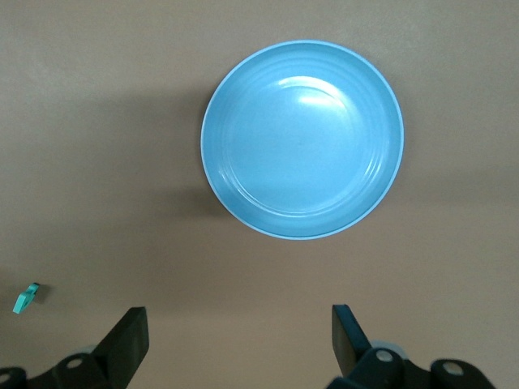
Is the blue plate seen at column 302, row 138 right of the gripper or left of it?
right

What depth would a depth sensor at the camera report for the blue plate seen at column 302, row 138, in millimeters?
323

I'm the arm. In my wrist camera, how far is the blue plate seen at column 302, row 138 above or below where I'm pointing, in millimeters? Count up as positive.
99

